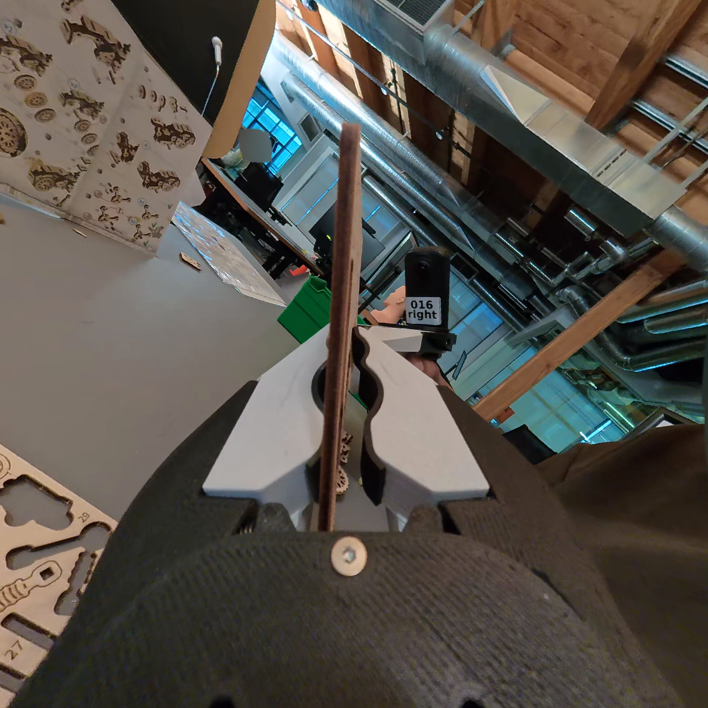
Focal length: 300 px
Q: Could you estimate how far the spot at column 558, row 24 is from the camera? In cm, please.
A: 235.8 cm
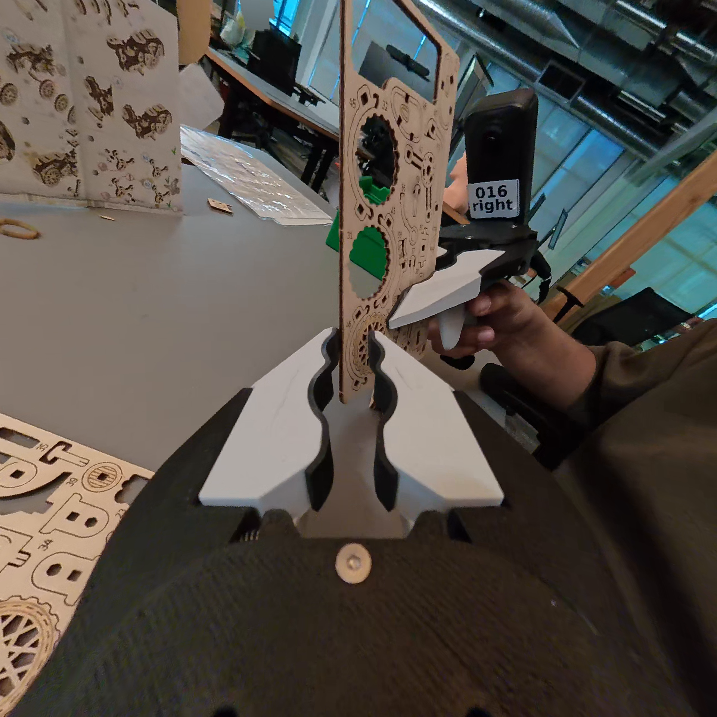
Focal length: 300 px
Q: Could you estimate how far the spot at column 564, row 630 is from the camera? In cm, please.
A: 4.3 cm
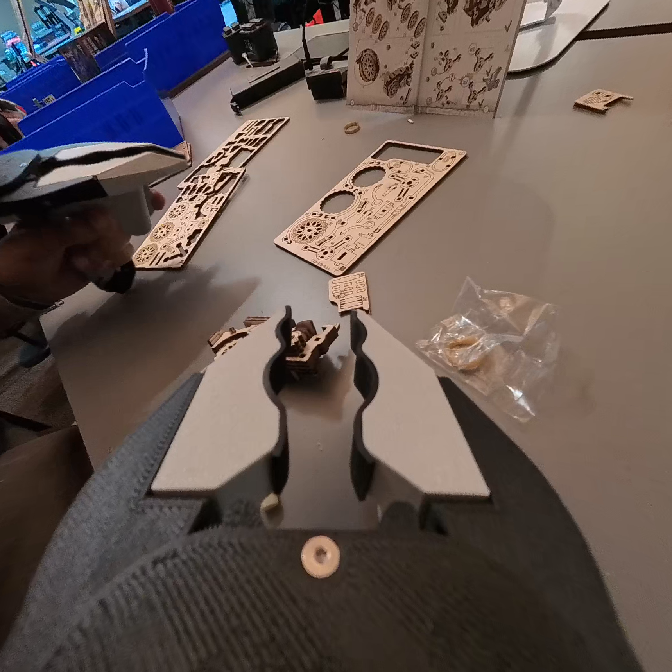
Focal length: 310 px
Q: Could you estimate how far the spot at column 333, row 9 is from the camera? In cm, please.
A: 210.7 cm
